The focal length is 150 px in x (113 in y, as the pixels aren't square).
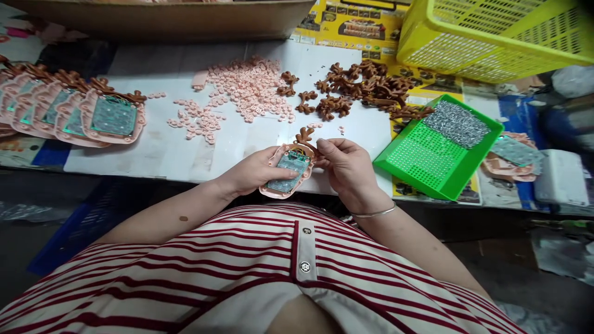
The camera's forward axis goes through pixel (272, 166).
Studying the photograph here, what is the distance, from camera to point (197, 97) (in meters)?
0.29

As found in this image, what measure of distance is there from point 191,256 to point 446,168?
18.58 inches

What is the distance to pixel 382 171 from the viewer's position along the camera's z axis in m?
0.29

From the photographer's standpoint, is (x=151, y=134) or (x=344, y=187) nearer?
(x=344, y=187)

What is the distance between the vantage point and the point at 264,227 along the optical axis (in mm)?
188

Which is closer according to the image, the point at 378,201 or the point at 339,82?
the point at 378,201

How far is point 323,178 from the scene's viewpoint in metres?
0.28

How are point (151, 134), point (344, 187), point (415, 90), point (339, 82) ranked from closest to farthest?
point (344, 187)
point (151, 134)
point (339, 82)
point (415, 90)

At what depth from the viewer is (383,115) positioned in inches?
12.69

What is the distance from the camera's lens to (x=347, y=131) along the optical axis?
0.992 feet

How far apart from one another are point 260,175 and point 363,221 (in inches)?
6.92

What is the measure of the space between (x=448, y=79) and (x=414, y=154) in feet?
0.94

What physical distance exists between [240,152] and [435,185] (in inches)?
15.36

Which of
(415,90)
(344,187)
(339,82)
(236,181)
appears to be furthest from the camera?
(415,90)

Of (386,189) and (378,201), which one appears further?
(386,189)

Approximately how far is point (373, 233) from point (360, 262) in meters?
0.07

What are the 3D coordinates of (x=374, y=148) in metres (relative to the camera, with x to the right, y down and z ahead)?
(0.205, -0.047, 0.297)

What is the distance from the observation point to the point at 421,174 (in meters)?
0.29

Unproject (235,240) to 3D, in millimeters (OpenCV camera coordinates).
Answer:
(-41, 110, 167)

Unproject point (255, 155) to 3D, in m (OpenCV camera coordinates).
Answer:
(-0.024, -0.021, 0.214)

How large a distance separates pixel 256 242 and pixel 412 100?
49.0 cm

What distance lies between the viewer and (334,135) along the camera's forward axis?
0.978ft

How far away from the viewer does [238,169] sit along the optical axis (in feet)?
0.65
